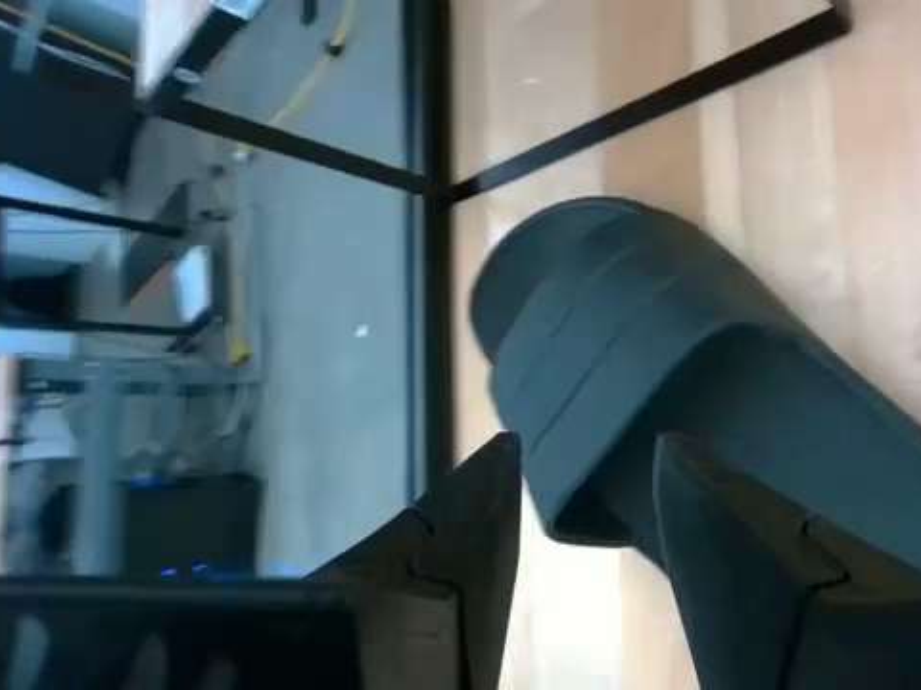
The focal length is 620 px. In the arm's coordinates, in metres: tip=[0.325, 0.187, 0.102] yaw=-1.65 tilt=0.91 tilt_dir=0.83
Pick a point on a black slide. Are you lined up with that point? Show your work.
Black slide: at (741, 401)
Going straight down, the gripper lands at: (822, 455)
Error right in the picture: about -0.018 m
Error up in the picture: about 0.017 m
Picture right, in the arm's axes = (cos(yaw), sin(yaw)) = (cos(-1.65), sin(-1.65)) = (-0.079, -0.997)
Picture up, in the arm's axes = (-sin(yaw), cos(yaw)) = (0.997, -0.079)
Move = error right * picture right + error up * picture up = -0.018 * (-0.079, -0.997) + 0.017 * (0.997, -0.079) = (0.018, 0.017) m
Goal = tip + move = (0.325, 0.187) + (0.018, 0.017) = (0.343, 0.204) m
Length of the move = sqrt(0.018^2 + 0.017^2) = 0.025 m
Lined up (within 0.02 m)? 0.025 >= 0.02, so no
